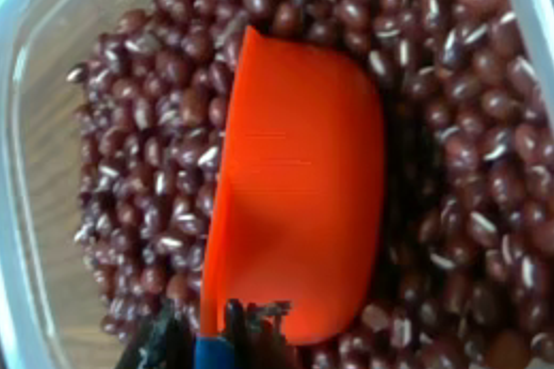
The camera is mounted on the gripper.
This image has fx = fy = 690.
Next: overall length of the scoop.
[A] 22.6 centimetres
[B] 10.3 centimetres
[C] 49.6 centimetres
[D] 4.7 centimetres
D
